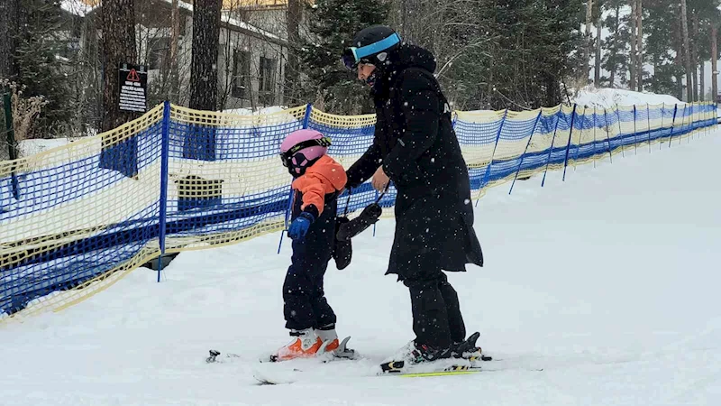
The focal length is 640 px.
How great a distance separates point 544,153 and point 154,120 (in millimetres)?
9937

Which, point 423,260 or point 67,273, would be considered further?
point 67,273

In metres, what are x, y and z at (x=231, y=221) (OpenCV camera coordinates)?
(-1.31, 0.19, 6.54)

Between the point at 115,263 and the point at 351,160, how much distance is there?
142 inches

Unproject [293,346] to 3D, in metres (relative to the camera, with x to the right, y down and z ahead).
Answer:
(-0.39, 0.83, 3.74)

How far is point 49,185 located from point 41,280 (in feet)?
2.30

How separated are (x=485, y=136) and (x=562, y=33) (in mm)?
15265

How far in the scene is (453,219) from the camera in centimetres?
338

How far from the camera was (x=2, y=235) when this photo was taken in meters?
4.91

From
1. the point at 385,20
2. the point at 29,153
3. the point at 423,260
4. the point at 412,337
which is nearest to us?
the point at 423,260

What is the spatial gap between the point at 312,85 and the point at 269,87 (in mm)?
12757

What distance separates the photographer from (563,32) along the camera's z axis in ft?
79.9

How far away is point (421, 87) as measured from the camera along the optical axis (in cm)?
324

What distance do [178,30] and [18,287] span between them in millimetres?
23215

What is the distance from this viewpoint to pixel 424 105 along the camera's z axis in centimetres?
322

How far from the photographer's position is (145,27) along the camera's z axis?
25.7 m

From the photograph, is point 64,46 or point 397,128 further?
point 64,46

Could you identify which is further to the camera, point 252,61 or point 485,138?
point 252,61

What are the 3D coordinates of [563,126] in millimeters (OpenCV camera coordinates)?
(4613, -1729, 14602)

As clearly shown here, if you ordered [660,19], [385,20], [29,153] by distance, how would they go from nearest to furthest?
[29,153] → [385,20] → [660,19]

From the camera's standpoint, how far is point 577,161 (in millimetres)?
15750

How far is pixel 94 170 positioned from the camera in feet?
16.6

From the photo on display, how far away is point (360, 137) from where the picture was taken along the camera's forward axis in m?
8.48
